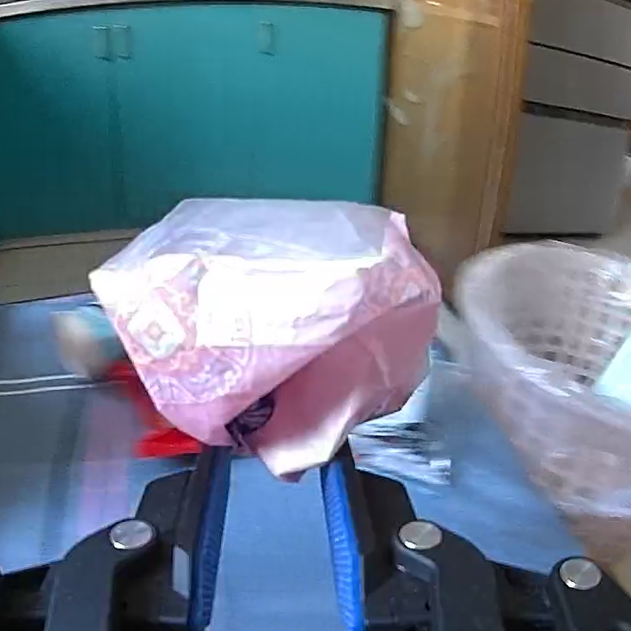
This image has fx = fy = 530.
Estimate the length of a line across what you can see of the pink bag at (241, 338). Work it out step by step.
True span ≈ 5.2 cm
Edges: (149, 391), (410, 243)
Apparent span = sqrt((410 - 149)^2 + (391 - 243)^2) = 300 px
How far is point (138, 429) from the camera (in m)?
0.319
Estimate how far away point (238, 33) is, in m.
1.422
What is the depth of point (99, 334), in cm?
33.7
